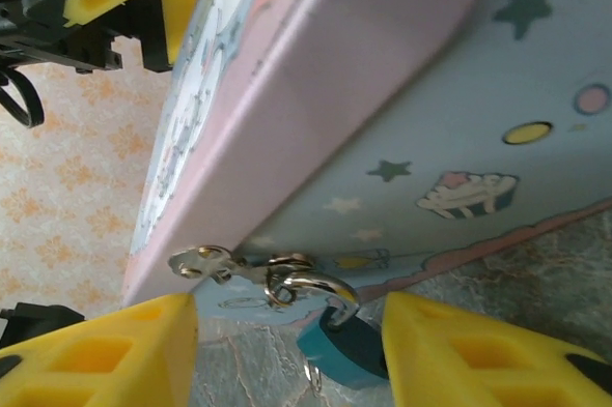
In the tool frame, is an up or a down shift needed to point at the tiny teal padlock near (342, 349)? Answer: Down.
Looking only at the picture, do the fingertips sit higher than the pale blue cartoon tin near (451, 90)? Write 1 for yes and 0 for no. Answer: 0.
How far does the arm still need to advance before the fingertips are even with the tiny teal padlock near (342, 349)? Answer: Approx. 7 mm.
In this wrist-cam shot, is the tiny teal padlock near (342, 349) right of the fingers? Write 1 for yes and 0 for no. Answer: 1
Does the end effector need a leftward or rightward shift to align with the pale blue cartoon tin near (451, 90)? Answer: Right.
